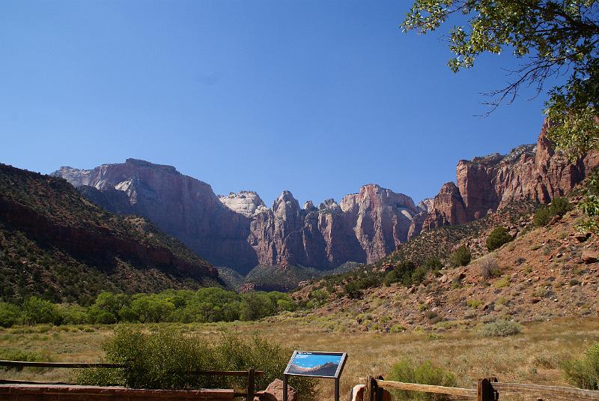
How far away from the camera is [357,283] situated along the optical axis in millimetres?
58469

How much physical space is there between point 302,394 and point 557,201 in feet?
120

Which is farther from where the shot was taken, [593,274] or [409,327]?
[409,327]

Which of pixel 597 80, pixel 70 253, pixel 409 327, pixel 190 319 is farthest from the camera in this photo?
pixel 70 253

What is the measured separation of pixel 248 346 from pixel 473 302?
2234 centimetres

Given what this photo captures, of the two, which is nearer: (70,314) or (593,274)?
(593,274)

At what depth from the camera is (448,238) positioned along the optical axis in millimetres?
73000

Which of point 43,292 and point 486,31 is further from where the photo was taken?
point 43,292

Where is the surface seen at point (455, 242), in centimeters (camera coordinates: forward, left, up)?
(6950, -2628, -706)

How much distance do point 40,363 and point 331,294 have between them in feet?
189

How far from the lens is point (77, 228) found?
7481 centimetres

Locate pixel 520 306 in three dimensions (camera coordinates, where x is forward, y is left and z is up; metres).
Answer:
(27.06, -14.50, -6.97)

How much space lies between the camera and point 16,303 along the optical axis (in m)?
47.9

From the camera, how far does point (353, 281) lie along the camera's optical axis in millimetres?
65312

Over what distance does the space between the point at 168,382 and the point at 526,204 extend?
273ft

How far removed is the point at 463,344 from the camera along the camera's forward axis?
19.8m

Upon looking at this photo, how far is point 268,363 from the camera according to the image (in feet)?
44.1

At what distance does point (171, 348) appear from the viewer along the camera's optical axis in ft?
35.1

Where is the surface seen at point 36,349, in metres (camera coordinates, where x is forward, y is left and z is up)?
(26.27, 16.74, -9.48)

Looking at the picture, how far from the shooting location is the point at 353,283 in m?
59.0

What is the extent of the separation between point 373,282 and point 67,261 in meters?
49.0

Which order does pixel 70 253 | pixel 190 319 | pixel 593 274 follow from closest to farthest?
pixel 593 274 → pixel 190 319 → pixel 70 253

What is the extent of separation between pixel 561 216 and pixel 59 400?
4099 centimetres
